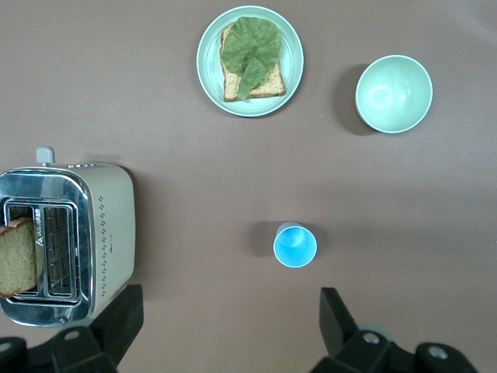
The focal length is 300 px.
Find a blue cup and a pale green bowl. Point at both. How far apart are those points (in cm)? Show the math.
Blue cup: at (296, 245), depth ~ 60.9 cm
Pale green bowl: at (394, 92), depth ~ 57.1 cm
Offset across the image ~ 34.8 cm
Depth offset = 60.9 - 57.1 = 3.8 cm
Distance = sqrt(offset across the image**2 + depth offset**2) = sqrt(34.8**2 + 3.8**2) = 35.0 cm
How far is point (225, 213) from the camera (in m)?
0.621
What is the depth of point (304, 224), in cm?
62.1
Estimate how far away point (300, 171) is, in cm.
60.7
